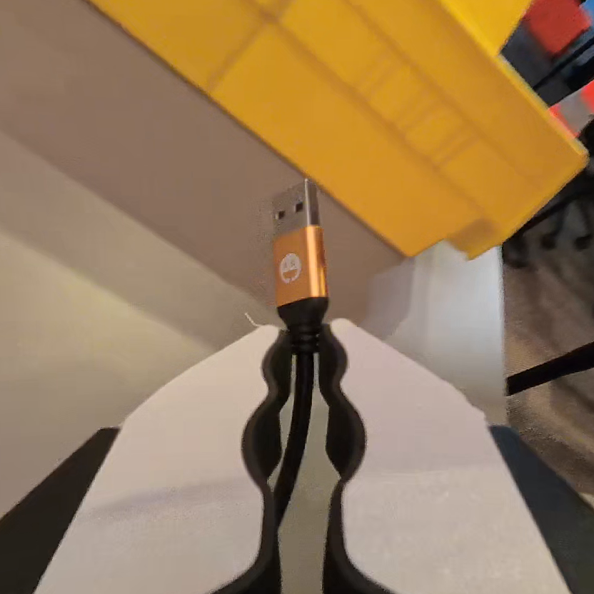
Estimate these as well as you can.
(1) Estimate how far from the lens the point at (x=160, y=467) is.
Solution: About 8.3 centimeters from the camera.
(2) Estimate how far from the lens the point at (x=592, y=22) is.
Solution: About 421.1 centimeters from the camera.
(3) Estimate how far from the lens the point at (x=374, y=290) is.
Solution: About 29.4 centimeters from the camera.
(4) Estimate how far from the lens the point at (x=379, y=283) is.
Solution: About 30.0 centimeters from the camera.
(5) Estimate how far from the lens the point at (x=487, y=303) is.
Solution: About 36.6 centimeters from the camera.
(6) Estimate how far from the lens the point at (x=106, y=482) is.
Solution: About 8.1 centimeters from the camera.
